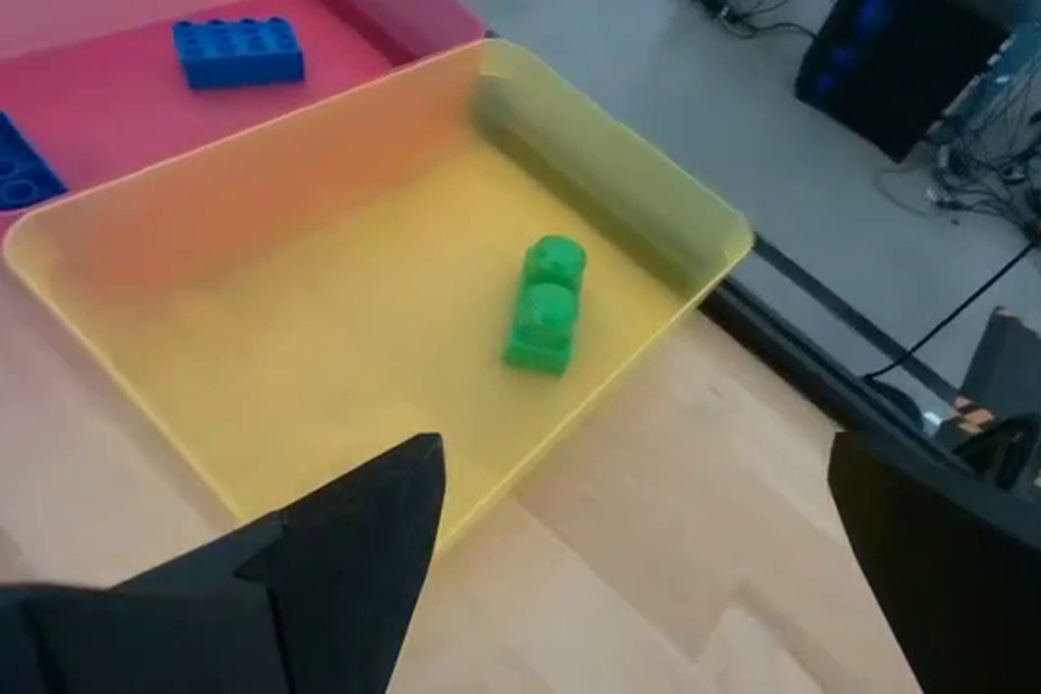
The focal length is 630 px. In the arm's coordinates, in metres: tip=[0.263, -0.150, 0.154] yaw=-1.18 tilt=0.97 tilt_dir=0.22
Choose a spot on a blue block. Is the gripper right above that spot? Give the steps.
Blue block: pixel (238, 54)
Where the gripper would land: (505, 629)
Error right in the picture: about -0.171 m
Error up in the picture: about 0.279 m
Picture right, in the arm's axes = (cos(yaw), sin(yaw)) = (cos(-1.18), sin(-1.18)) = (0.381, -0.925)
Picture up, in the arm's axes = (-sin(yaw), cos(yaw)) = (0.925, 0.381)
Move = error right * picture right + error up * picture up = -0.171 * (0.381, -0.925) + 0.279 * (0.925, 0.381) = (0.193, 0.264) m
Target = tip + move = (0.263, -0.150) + (0.193, 0.264) = (0.456, 0.114) m
Distance to move = sqrt(0.193^2 + 0.264^2) = 0.327 m
Lined up (within 0.02 m)? 0.327 >= 0.02, so no
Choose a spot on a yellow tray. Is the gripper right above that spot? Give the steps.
Yellow tray: pixel (276, 278)
Where the gripper would land: (505, 629)
Error right in the picture: about -0.121 m
Error up in the picture: about 0.149 m
Picture right, in the arm's axes = (cos(yaw), sin(yaw)) = (cos(-1.18), sin(-1.18)) = (0.381, -0.925)
Picture up, in the arm's axes = (-sin(yaw), cos(yaw)) = (0.925, 0.381)
Move = error right * picture right + error up * picture up = -0.121 * (0.381, -0.925) + 0.149 * (0.925, 0.381) = (0.092, 0.169) m
Target = tip + move = (0.263, -0.150) + (0.092, 0.169) = (0.355, 0.019) m
Distance to move = sqrt(0.092^2 + 0.169^2) = 0.192 m
Lined up (within 0.02 m)? 0.192 >= 0.02, so no
